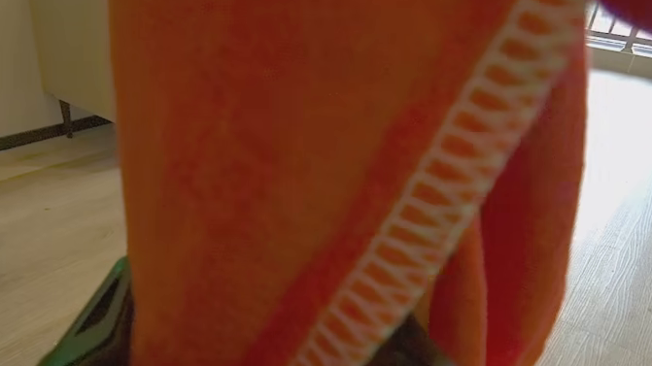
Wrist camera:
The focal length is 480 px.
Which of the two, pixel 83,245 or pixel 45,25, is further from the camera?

Pixel 45,25.

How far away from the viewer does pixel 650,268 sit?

Close to 46.8 inches.

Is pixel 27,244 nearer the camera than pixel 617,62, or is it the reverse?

Closer: pixel 27,244

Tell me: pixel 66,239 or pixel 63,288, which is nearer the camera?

It looks like pixel 63,288 is nearer.

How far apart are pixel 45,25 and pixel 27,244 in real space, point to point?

Straight line: 28.3 inches.

